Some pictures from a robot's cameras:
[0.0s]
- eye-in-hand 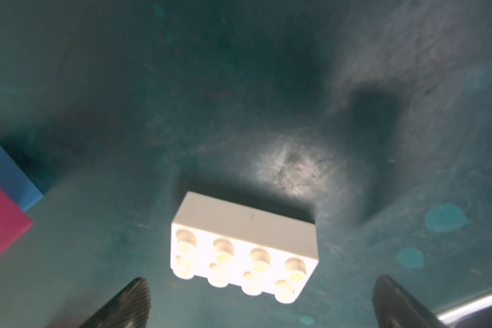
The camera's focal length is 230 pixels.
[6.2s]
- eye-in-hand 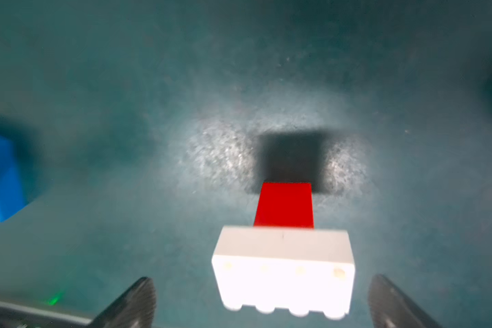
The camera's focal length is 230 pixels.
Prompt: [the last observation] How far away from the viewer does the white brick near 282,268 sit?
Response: I'd estimate 10.6 cm.

